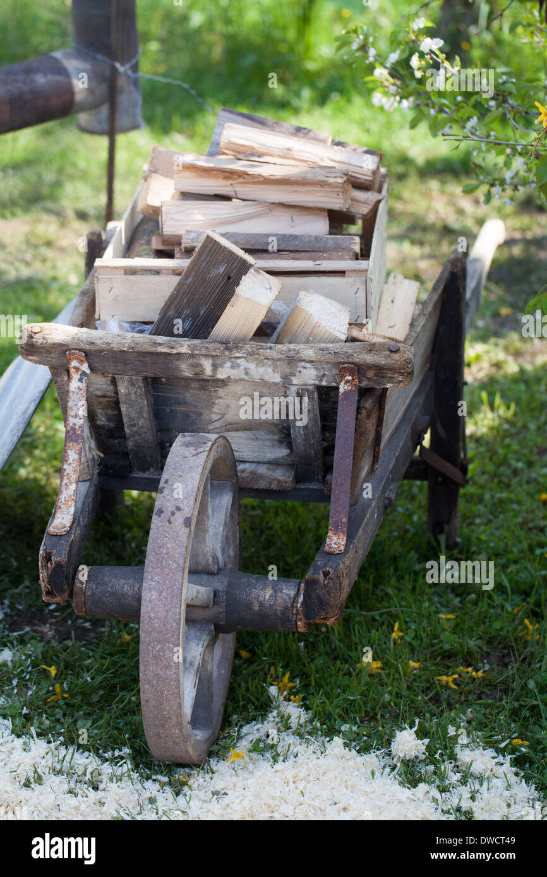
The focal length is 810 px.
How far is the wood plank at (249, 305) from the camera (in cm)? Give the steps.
Edge pixels: (264, 272), (223, 342)
Physical size ≈ 24.3 cm
Size in pixels = sqrt((264 - 223)^2 + (342 - 272)^2) = 81 px
Distance = focal length * physical size / size in pixels = 810 * 24.3 / 81 = 243.0 cm
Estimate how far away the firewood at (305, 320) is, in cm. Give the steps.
Edge pixels: (271, 336), (348, 335)
Physical size ≈ 23.0 cm
Size in pixels = sqrt((348 - 271)^2 + (336 - 335)^2) = 77 px
Distance = focal length * physical size / size in pixels = 810 * 23.0 / 77 = 241.9 cm
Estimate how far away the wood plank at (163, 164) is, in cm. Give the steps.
Edge pixels: (147, 162), (173, 169)
Physical size ≈ 10.7 cm
Size in pixels = sqrt((173 - 147)^2 + (169 - 162)^2) = 27 px
Distance = focal length * physical size / size in pixels = 810 * 10.7 / 27 = 321.0 cm
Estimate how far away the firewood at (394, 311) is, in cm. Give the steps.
Edge pixels: (402, 276), (387, 337)
Physical size ≈ 24.1 cm
Size in pixels = sqrt((402 - 387)^2 + (337 - 276)^2) = 63 px
Distance = focal length * physical size / size in pixels = 810 * 24.1 / 63 = 309.9 cm
